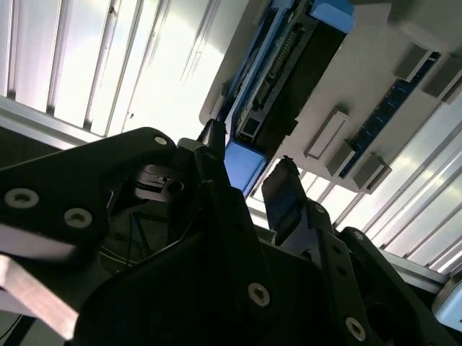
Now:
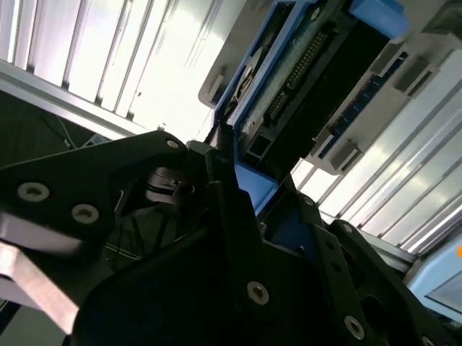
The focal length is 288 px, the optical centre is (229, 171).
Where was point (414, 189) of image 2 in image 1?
[445, 205]
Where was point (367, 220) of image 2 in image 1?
[391, 239]
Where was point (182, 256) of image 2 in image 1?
on the gripper
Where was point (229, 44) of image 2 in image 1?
[228, 56]
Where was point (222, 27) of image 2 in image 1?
[220, 38]
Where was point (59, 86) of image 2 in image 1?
[44, 112]
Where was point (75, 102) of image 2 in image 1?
[62, 128]
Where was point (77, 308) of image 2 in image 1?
on the gripper
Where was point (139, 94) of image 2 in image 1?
[131, 115]
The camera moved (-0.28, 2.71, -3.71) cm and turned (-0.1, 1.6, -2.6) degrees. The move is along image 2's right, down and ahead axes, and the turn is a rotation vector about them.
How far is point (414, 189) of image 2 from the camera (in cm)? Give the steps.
Match in image 1: (445, 205)
Lens distortion: small
Corrected for the turn = (445, 205) rotated by (0.1, -1.6, 2.6) degrees = (431, 213)
Disparity in y = 213 - 189 = 24 px
Pixels from centre = 213 - 171 = 42 px
Depth = (focal length * move down - pixels from centre * move ahead) / disparity = (288 * 2.71 - 42 * (-3.71)) / 24 = (780.48 - (-155.82)) / 24 = 936.3 / 24 = 39.0 cm
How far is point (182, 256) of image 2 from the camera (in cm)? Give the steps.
Match in image 1: it moves with the camera, so can't triangulate
Depth: about 7.3 cm
